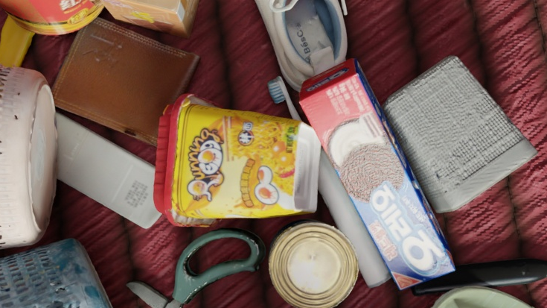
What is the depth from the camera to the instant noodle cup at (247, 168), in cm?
60.6
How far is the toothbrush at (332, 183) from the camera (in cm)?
65.8
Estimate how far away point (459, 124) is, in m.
0.582
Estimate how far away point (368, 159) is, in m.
0.577
